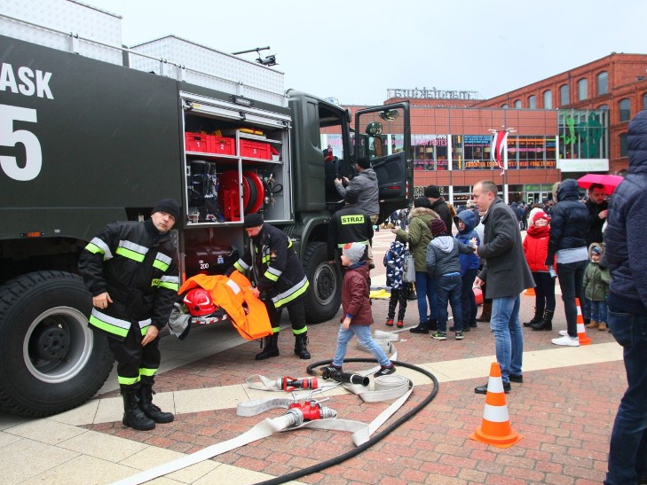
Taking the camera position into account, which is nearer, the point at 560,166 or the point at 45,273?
the point at 45,273

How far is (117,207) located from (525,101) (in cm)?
6676

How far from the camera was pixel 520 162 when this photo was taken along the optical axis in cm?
5296

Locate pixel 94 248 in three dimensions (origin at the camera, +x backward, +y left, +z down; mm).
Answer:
(-3833, 1635, 44)

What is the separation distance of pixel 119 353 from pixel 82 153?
1.67 m

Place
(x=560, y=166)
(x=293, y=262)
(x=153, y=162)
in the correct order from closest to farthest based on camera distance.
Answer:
(x=153, y=162) → (x=293, y=262) → (x=560, y=166)

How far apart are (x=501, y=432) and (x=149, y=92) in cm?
413

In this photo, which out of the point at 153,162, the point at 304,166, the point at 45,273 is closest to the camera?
the point at 45,273

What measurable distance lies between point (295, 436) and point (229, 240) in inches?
121

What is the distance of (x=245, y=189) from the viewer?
6.51 meters

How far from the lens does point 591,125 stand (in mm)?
54712

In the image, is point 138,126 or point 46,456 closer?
point 46,456

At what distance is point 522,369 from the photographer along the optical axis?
17.9 feet

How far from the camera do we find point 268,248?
228 inches

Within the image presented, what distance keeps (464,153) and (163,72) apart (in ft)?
160

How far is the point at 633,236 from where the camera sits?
2777 mm

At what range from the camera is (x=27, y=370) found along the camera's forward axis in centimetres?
403

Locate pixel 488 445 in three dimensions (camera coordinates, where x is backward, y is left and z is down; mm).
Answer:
(-3676, -1107, 1364)

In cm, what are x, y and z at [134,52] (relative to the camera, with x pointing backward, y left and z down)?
(-494, 173, -174)

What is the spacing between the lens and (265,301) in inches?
238

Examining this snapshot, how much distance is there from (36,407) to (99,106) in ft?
8.14

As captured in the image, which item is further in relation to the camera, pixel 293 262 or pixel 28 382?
pixel 293 262

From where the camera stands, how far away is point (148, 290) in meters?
4.06
